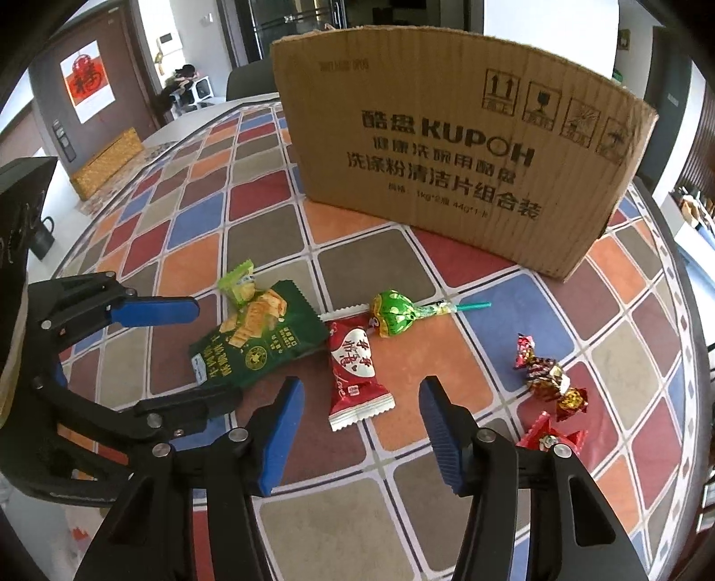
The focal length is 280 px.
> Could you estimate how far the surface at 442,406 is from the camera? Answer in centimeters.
9.2 centimeters
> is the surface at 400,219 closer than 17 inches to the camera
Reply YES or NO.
YES
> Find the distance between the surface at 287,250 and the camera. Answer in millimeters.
207 millimeters
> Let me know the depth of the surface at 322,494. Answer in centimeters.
11.6 centimeters
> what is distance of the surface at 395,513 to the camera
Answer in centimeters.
10.8 centimeters
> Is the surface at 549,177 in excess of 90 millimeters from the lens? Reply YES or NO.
YES
